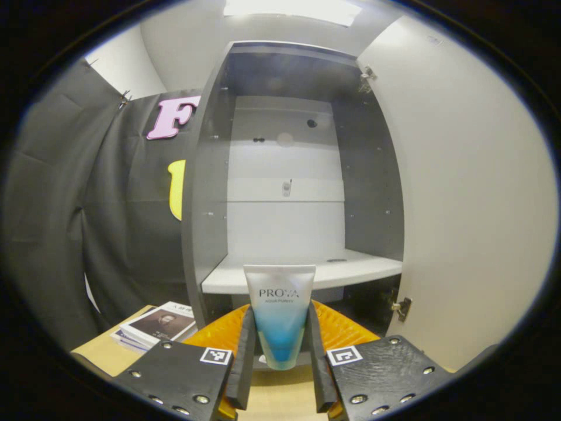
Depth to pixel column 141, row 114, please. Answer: In this image, the depth of pixel column 141, row 114 is roughly 30.0 inches.
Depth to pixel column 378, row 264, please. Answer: In this image, the depth of pixel column 378, row 264 is roughly 12.1 inches.
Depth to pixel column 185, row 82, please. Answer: In this image, the depth of pixel column 185, row 82 is roughly 70.3 inches.
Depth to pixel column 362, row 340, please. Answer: In this image, the depth of pixel column 362, row 340 is roughly 2.8 inches.
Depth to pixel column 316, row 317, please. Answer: In this image, the depth of pixel column 316, row 317 is roughly 4.0 inches.
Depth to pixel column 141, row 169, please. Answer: In this image, the depth of pixel column 141, row 169 is roughly 28.3 inches.
